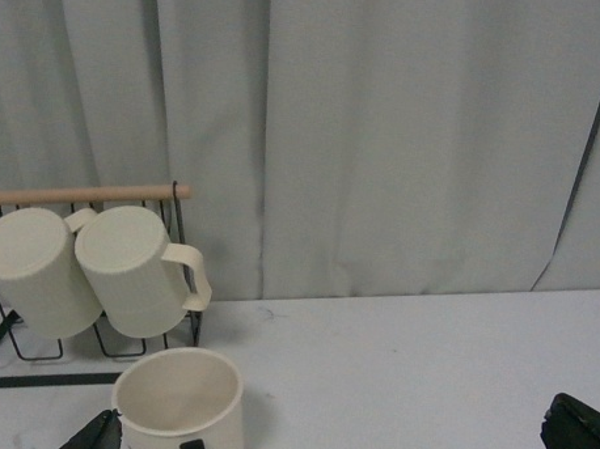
Once the photo is flipped top to bottom, which side of the frame holds the cup @ (177, 401), right or left?
(A) right (B) left

(B) left

Measuring distance in pixels from the image's bottom edge, which of the cup @ (177, 401) or the small white mug @ (130, 261) is closer?
(A) the cup (B) the small white mug

(A) the cup

